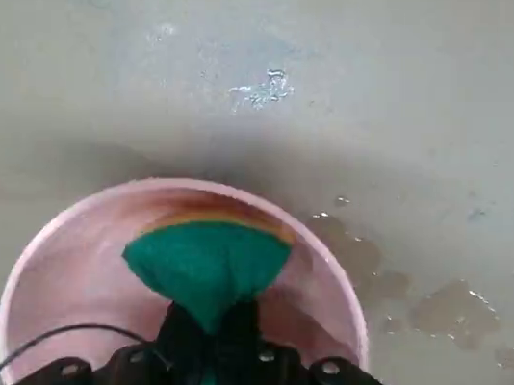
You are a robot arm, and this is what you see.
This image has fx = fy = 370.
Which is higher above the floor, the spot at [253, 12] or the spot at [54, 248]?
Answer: the spot at [54, 248]
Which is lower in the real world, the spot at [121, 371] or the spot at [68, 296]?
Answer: the spot at [68, 296]
